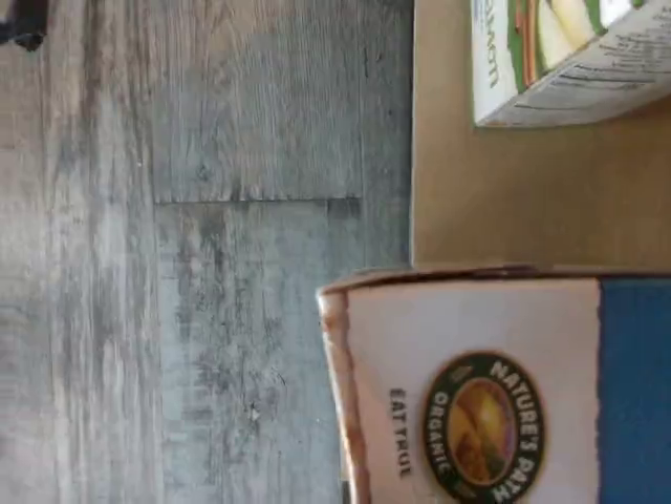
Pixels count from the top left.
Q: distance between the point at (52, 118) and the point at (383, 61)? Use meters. Close to 0.213 meters.
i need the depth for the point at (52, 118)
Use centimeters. The camera is 40.5 centimeters from the point at (52, 118).
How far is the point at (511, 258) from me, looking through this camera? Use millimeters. That's 325 millimeters.
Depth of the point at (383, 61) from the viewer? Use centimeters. Looks like 40.2 centimeters.
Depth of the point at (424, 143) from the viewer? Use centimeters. Roughly 32.4 centimeters from the viewpoint.
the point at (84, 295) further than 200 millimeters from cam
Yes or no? Yes
